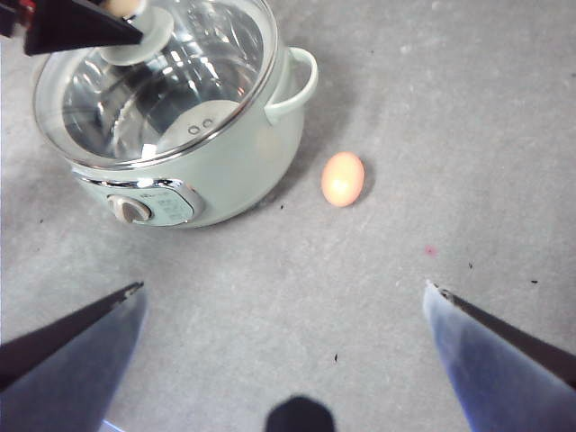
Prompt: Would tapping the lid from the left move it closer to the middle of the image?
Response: yes

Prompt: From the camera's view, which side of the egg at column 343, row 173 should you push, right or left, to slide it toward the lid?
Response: right

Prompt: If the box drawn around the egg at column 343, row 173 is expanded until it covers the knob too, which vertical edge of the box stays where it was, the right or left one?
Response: right

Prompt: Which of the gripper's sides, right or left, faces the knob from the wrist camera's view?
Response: left

